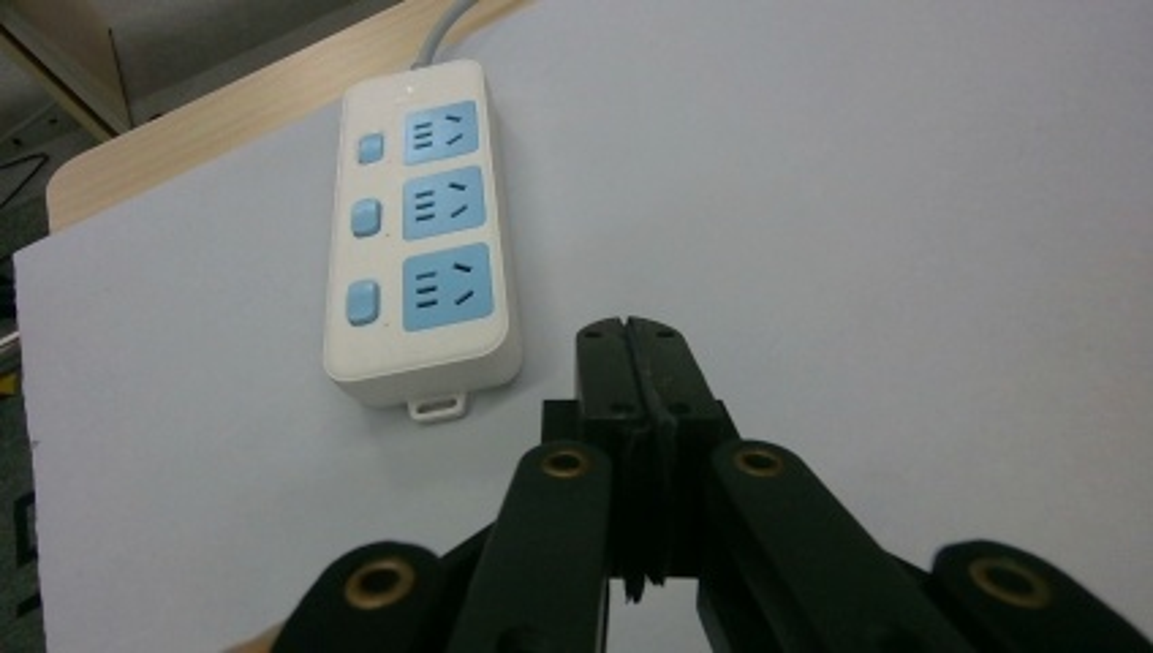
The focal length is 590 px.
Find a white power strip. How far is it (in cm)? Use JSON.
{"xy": [422, 333], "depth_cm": 21.5}
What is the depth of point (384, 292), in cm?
22.6
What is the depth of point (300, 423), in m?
0.237
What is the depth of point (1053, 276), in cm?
22.9
